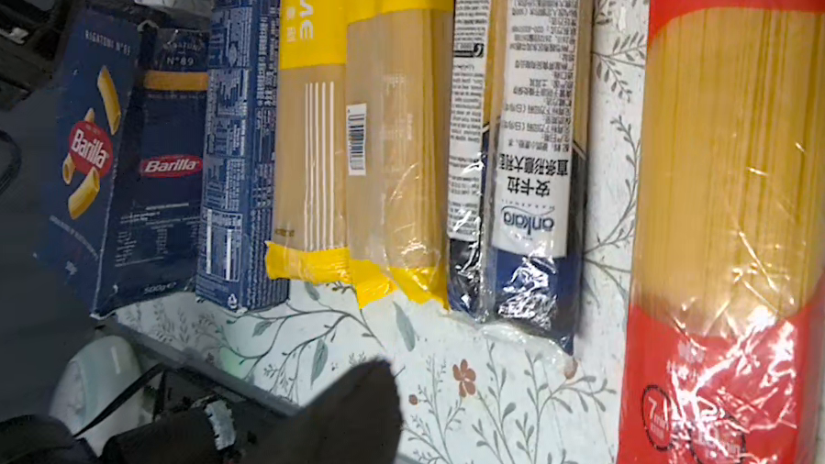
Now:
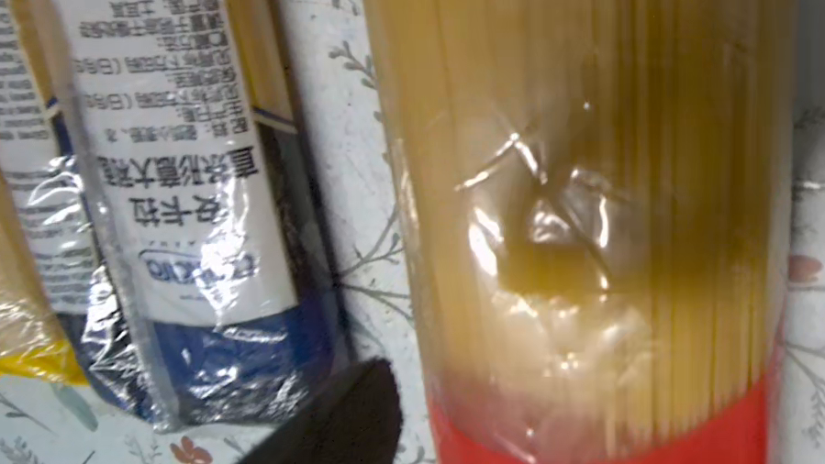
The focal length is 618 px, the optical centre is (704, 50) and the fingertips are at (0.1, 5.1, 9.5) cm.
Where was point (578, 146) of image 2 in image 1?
[730, 171]
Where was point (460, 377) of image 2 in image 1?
[651, 295]
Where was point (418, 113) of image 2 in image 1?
[658, 149]
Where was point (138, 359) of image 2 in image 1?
[480, 273]
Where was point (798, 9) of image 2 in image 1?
out of view
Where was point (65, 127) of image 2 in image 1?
[488, 138]
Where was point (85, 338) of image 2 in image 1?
[461, 254]
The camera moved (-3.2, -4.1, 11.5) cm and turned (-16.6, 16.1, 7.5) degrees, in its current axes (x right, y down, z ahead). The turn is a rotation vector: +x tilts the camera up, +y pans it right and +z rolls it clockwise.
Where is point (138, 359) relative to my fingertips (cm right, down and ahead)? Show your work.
Same point in image 1: (480, 273)
Lens distortion: small
Corrected for the turn = (480, 273) rotated by (16.6, -16.1, -7.5) degrees = (304, 143)
Parallax in y = 143 - 359 = -216 px
Pixels from centre = 143 - 50 = 93 px
Depth = (focal length * move down - pixels from centre * move ahead) / parallax = (618 * (-4.1) - 93 * 11.5) / (-216) = (-2533.8 - 1069.5) / (-216) = -3603.3 / (-216) = 16.7 cm
Right of the camera ≈ -15.3 cm
Down from the camera ≈ 7.9 cm
Offset = (right, down, depth) - fingertips = (-15.3, 7.9, 16.7) - (0.1, 5.1, 9.5) = (-15.4, 2.8, 7.2) cm
Between the fingers? no
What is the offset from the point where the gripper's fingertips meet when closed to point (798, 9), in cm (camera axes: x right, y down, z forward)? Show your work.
Same point in image 1: out of view, so can't triangulate
Depth ≈ 11.8 cm
Right of the camera = (x - centre x) * depth / focal length = (798 - 704) * 11.8 / 618 = 1.8 cm
Down from the camera = (y - centre y) * depth / focal length = (9 - 50) * 11.8 / 618 = -0.8 cm
Offset = (right, down, depth) - fingertips = (1.8, -0.8, 11.8) - (0.1, 5.1, 9.5) = (1.7, -5.9, 2.3) cm
Between the fingers? no
